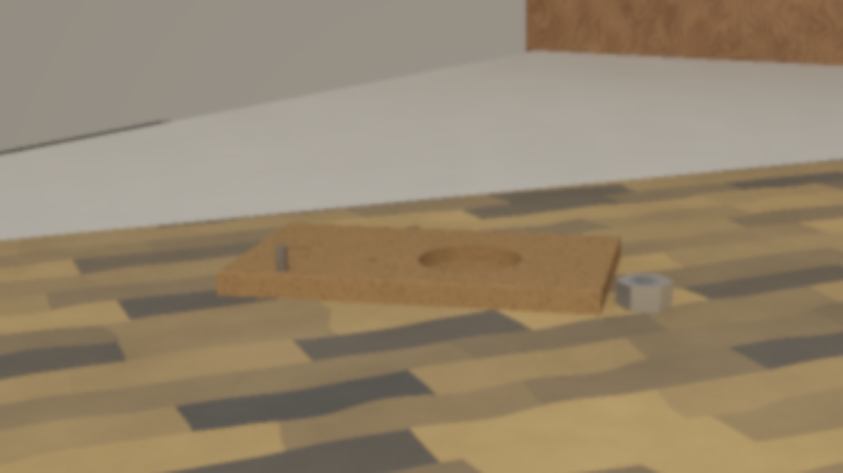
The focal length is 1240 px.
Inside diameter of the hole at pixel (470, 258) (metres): 0.04
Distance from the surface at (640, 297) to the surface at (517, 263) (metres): 0.07
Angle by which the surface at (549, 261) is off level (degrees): 0
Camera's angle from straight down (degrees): 76
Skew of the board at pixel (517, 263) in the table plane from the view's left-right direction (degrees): 14
